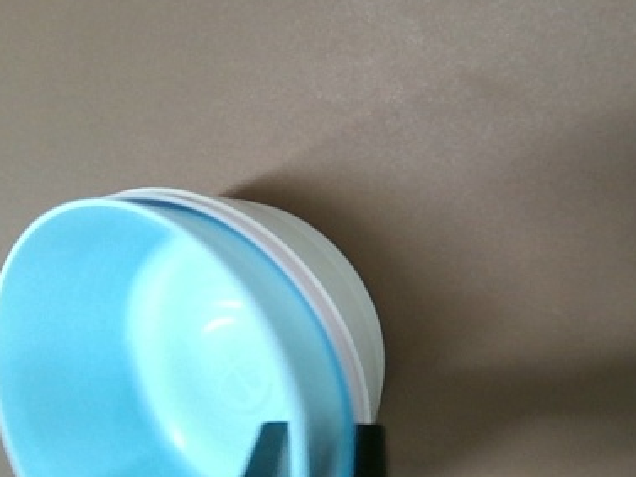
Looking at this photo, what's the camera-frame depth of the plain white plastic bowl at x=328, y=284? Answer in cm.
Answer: 17.8 centimetres
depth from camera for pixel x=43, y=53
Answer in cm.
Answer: 25.3 centimetres
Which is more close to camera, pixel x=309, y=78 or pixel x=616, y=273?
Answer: pixel x=616, y=273
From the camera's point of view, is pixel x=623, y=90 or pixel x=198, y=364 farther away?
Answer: pixel x=198, y=364
